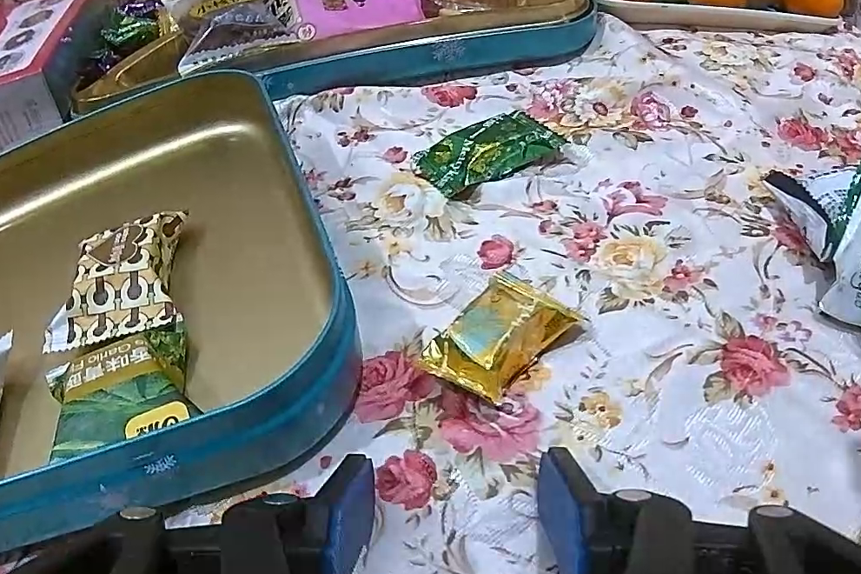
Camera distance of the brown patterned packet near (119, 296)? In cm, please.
Around 20cm.
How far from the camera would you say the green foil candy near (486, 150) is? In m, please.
The camera is 0.25m from the green foil candy near (486, 150).
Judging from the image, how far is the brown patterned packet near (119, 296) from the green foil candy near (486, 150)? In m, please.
It's about 0.15m.
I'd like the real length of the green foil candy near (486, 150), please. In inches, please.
That's around 2in.
